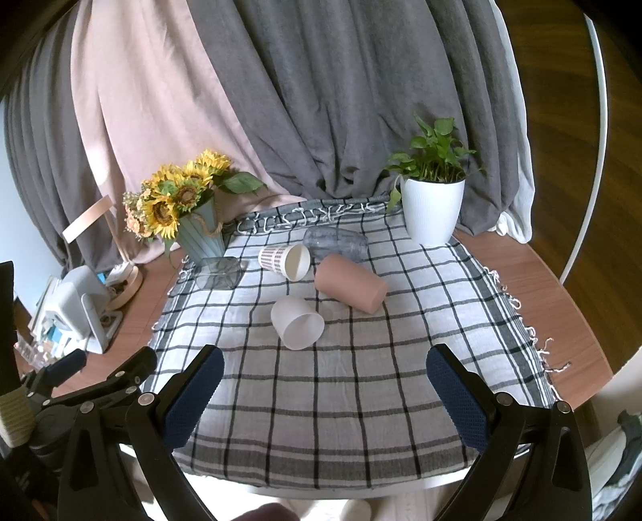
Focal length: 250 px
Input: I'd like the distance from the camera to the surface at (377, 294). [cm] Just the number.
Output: 36.5
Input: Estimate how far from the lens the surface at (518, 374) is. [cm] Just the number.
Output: 25.0
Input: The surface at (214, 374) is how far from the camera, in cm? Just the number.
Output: 9.6
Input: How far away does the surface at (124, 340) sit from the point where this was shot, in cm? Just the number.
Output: 42.9
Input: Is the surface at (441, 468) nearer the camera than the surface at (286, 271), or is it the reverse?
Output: surface at (441, 468)
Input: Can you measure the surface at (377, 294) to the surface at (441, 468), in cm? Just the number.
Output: 26.3
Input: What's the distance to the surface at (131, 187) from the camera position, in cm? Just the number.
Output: 52.6
